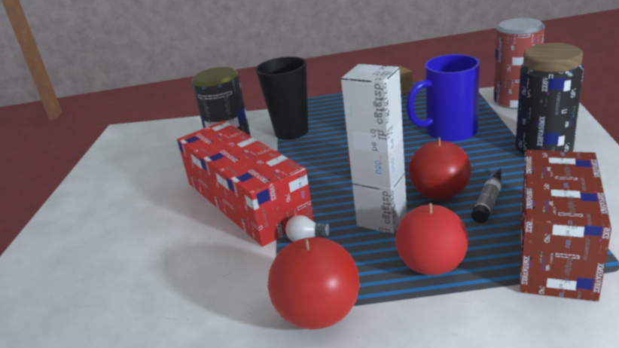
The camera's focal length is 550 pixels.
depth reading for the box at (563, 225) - 46 cm
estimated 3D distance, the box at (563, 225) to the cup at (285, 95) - 45 cm
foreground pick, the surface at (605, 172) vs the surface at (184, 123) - the surface at (605, 172)
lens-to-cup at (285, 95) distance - 80 cm
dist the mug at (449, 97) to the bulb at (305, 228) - 29 cm
